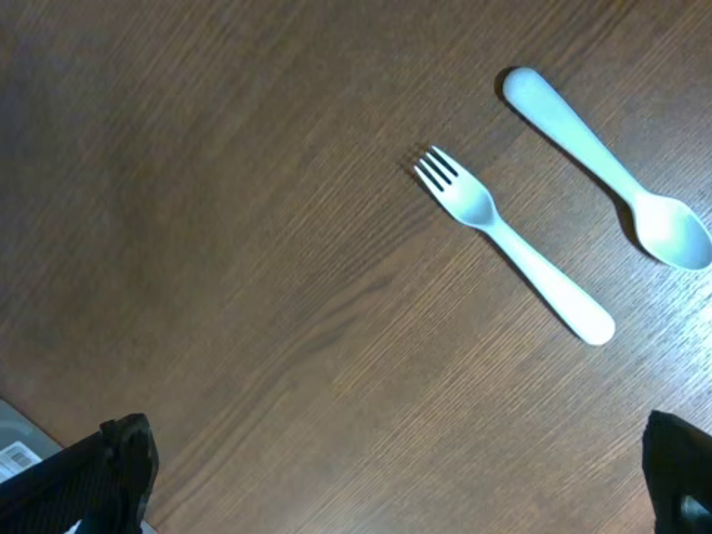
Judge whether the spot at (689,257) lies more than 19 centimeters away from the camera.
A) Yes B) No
A
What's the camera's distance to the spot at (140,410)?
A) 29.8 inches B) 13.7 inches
B
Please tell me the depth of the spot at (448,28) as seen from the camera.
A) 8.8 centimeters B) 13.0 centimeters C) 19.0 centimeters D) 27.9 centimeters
D
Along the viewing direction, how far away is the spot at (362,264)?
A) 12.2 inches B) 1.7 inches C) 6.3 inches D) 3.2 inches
A
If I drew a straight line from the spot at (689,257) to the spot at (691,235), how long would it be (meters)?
0.013 meters
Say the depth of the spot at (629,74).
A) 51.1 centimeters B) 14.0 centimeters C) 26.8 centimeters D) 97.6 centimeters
C
